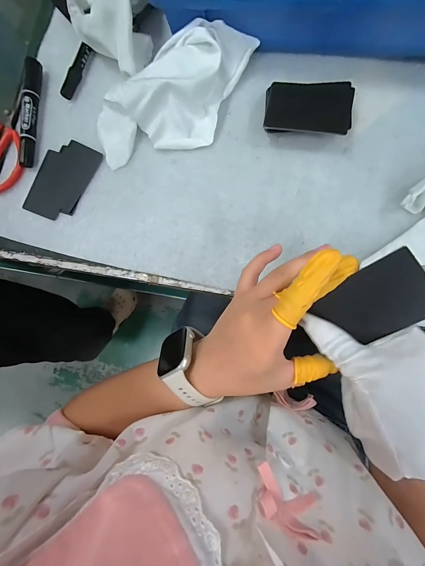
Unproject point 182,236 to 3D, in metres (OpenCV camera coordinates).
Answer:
(-0.034, -0.054, 0.299)

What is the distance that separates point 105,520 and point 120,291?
97.1 centimetres

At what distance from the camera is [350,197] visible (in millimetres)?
280

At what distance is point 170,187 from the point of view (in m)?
0.309

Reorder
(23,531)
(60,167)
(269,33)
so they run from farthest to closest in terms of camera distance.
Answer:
(60,167) → (269,33) → (23,531)

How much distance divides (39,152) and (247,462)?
41.7 centimetres

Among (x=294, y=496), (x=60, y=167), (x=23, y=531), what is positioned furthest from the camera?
(x=60, y=167)

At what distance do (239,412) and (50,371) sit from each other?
1.199 meters

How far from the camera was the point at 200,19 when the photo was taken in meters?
0.277

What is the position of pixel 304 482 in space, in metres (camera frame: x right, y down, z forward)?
(0.070, 0.152, 0.198)

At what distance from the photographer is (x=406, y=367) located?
0.576 ft

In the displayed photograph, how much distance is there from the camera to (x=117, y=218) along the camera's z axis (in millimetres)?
315

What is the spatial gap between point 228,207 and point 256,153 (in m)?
0.070

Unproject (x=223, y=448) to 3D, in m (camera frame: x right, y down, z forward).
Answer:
(0.008, 0.124, 0.195)

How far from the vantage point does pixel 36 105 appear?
335mm

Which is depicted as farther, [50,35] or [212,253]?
[50,35]

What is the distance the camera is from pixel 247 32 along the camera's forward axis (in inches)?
11.16

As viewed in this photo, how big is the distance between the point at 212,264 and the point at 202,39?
0.242 m

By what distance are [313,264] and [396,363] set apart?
9.1 centimetres

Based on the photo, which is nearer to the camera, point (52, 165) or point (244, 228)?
point (244, 228)

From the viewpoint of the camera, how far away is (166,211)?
12.02 inches

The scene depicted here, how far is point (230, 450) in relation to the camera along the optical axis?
0.196m

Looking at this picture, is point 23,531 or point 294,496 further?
point 294,496
